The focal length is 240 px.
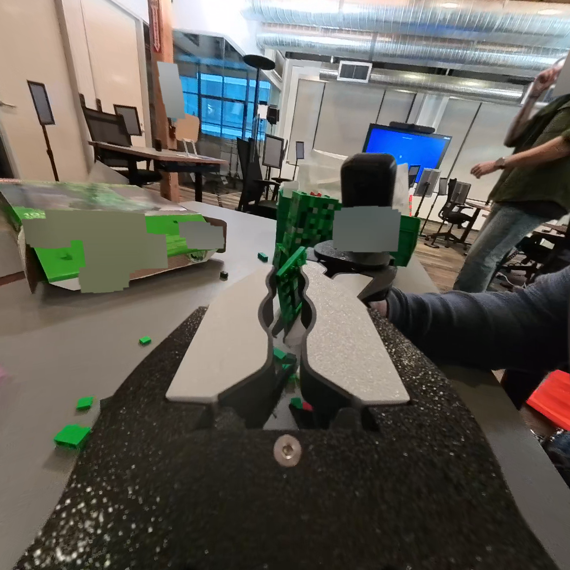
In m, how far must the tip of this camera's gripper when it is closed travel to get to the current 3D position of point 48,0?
4.881

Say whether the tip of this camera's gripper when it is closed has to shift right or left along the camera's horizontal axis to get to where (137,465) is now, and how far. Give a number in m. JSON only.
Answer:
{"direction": "left", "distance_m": 0.030}

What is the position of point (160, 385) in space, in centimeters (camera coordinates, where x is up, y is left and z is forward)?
(-2.8, 3.4, 6.6)

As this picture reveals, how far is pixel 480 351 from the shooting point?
0.933ft

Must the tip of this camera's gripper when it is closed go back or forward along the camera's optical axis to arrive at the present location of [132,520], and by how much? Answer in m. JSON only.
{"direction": "back", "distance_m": 0.103}

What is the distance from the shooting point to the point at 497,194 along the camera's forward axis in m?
1.477

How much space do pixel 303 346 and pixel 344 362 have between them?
0.046ft

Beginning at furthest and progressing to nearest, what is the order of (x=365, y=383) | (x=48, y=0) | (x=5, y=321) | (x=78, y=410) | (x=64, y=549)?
(x=48, y=0) > (x=5, y=321) > (x=78, y=410) > (x=365, y=383) > (x=64, y=549)

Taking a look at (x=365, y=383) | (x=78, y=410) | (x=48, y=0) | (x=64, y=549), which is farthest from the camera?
(x=48, y=0)

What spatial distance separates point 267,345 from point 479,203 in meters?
6.014

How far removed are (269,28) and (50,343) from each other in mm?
5828

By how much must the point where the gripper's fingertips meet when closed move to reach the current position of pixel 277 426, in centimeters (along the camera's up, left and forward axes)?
(-12.1, 0.6, 4.5)

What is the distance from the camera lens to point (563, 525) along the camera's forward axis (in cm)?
16.2

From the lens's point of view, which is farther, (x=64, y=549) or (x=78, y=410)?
(x=78, y=410)

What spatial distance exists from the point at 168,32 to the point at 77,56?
1.364 metres

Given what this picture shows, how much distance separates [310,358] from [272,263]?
1.343ft

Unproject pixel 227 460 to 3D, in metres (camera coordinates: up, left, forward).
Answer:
(-0.035, 0.012, 0.048)

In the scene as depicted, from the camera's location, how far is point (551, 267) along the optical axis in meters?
2.069

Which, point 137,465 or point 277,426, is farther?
point 277,426

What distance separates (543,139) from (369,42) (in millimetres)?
3998

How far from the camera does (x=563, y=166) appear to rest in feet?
4.038

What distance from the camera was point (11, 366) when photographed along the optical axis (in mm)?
194

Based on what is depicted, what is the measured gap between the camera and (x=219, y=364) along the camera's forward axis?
72 mm

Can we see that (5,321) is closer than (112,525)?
No

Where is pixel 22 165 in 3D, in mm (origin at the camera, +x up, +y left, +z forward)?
(1431, 3133, 2857)

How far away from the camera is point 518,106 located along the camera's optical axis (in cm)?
454.2

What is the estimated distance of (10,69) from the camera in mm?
2569
